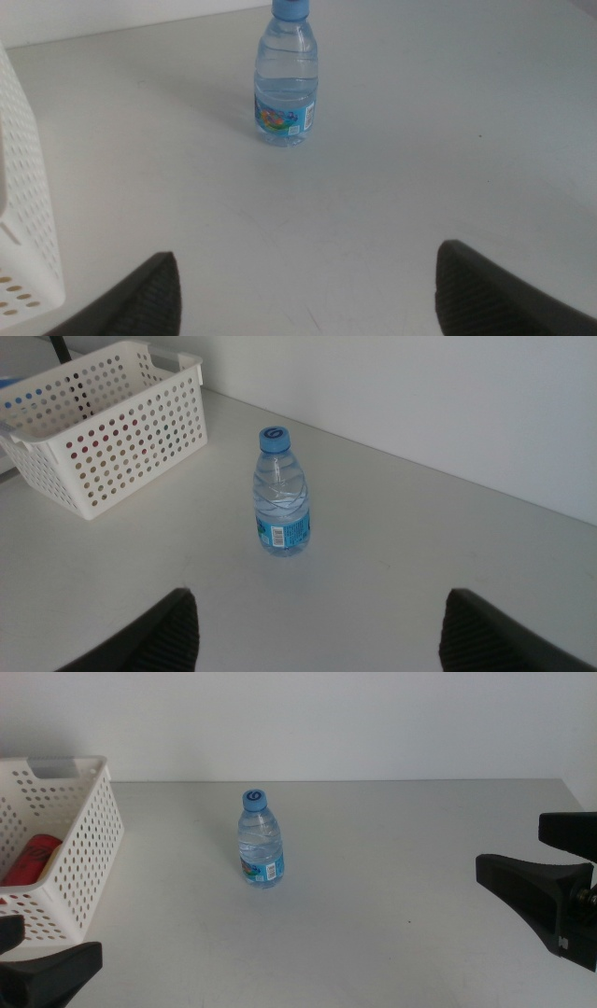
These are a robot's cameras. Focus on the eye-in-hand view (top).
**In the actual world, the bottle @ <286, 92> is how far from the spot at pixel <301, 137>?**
About 7.4 cm.

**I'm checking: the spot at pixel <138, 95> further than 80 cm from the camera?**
No.

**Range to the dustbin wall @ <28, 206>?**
About 32.0 cm.

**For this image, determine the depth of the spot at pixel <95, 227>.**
About 39.8 cm.

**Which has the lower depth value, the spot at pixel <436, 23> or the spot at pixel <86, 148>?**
The spot at pixel <86, 148>.

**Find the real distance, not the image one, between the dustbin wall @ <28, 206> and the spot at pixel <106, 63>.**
About 28.7 cm.

